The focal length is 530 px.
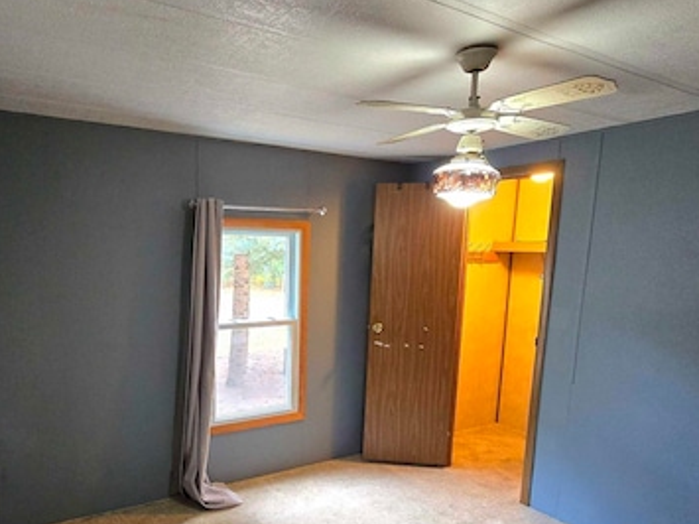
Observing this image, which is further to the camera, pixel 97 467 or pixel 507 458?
pixel 507 458

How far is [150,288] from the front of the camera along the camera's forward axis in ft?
10.2

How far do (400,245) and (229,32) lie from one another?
2490 millimetres

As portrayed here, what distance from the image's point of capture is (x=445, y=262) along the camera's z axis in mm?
4052

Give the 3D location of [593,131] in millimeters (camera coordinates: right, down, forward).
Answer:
(1313, -690, 3371)

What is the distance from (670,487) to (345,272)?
7.68 feet

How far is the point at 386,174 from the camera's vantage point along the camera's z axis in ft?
14.4

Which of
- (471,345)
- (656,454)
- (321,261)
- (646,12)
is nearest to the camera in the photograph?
(646,12)

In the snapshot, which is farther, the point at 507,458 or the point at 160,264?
the point at 507,458

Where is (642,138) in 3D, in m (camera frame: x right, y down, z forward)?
(1.48, -0.60, 3.18)

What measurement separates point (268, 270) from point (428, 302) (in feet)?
3.96

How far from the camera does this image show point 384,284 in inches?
163

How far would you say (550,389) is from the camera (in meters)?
3.49

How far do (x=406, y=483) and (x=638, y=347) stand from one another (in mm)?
1691

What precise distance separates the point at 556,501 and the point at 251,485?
6.44ft

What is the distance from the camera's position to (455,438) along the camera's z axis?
191 inches

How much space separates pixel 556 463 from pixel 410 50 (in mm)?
2642

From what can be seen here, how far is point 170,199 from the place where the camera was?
3193mm

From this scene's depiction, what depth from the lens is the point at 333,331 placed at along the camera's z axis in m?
4.07

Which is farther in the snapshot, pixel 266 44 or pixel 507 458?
pixel 507 458

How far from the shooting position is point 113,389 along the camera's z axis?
295 centimetres

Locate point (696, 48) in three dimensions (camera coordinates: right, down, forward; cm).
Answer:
(113, -69, 214)

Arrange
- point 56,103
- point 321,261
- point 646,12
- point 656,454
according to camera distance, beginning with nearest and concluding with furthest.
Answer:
point 646,12 < point 56,103 < point 656,454 < point 321,261
